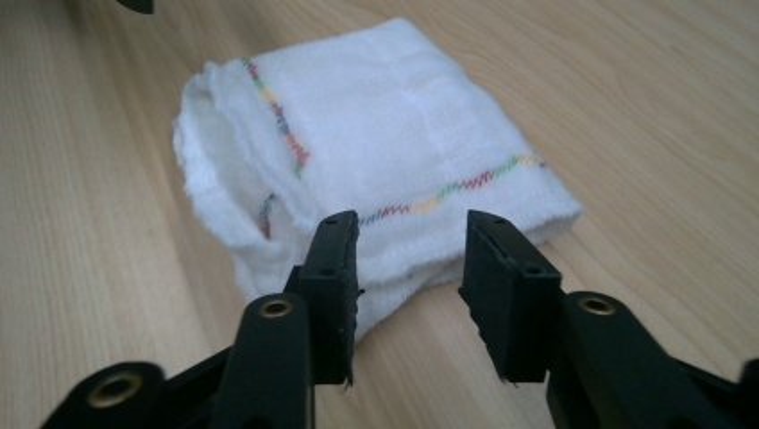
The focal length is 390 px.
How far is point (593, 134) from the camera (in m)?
0.217
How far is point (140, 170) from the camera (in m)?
0.182
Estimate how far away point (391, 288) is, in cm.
14.8
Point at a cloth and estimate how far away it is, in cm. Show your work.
Position in the image: (344, 122)
Opposite edges: (217, 236), (486, 94)
Apparent size = √((486 - 217)² + (236 - 94)²) = 304 px
Physical size ≈ 13.0 cm
Depth = focal length × physical size / apparent size = 390 × 13.0 / 304 = 16.7 cm
